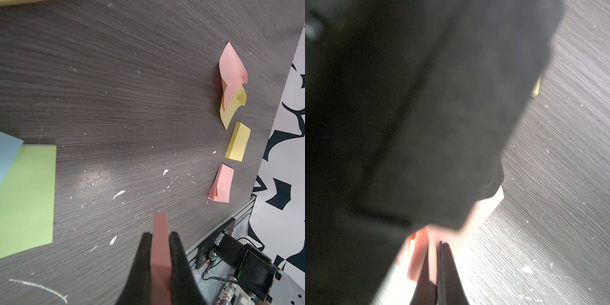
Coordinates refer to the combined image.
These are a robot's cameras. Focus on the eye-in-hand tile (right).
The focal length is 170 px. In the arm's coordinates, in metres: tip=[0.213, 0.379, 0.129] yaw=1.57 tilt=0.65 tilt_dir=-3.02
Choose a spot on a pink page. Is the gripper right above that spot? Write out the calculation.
Pink page: at (433, 250)
Going straight down, the gripper lands at: (450, 217)
Offset right in the picture ≈ -0.003 m
Offset up in the picture ≈ 0.005 m (measured in the arm's xy plane; from this camera angle, the point appears below the landing spot)
Picture right, in the arm's axes = (cos(yaw), sin(yaw)) = (cos(1.57), sin(1.57)) = (0.001, 1.000)
Picture up, in the arm's axes = (-sin(yaw), cos(yaw)) = (-1.000, 0.001)
Move = offset right × picture right + offset up × picture up = -0.003 × (0.001, 1.000) + 0.005 × (-1.000, 0.001) = (-0.005, -0.003) m
Goal = tip + move = (0.213, 0.379) + (-0.005, -0.003) = (0.208, 0.376) m
Distance to move = √((-0.005)² + (-0.003)²) = 0.006 m
Lined up (within 0.02 m)? 0.006 < 0.02, so yes
